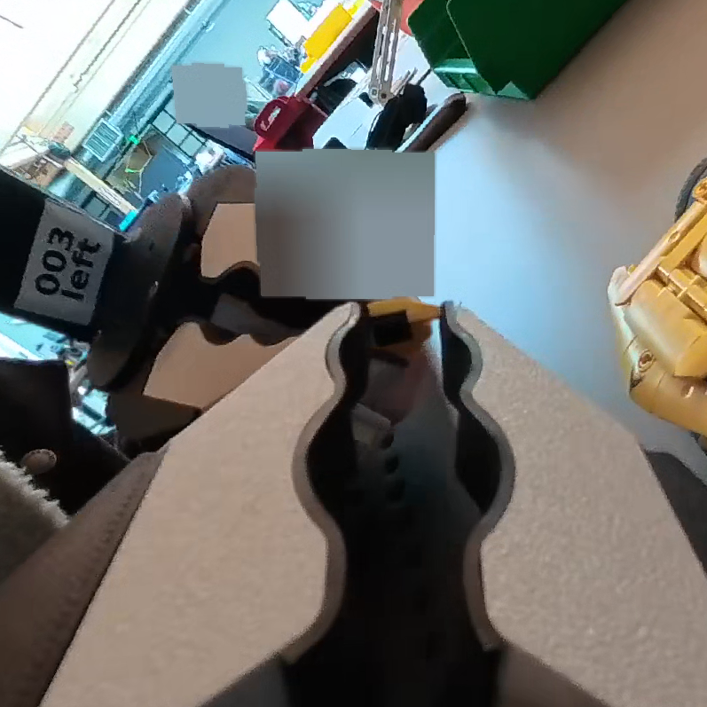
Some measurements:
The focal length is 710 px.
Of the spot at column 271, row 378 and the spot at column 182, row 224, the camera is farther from the spot at column 182, row 224.
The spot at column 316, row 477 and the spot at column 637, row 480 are 4.2 cm apart.
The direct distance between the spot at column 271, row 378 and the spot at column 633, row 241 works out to 25.4 cm.
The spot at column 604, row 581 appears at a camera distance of 7.3 cm.
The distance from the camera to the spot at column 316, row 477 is 9.8 cm.
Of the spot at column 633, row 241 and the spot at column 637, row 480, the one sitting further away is the spot at column 633, row 241.
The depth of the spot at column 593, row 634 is 6.8 cm.
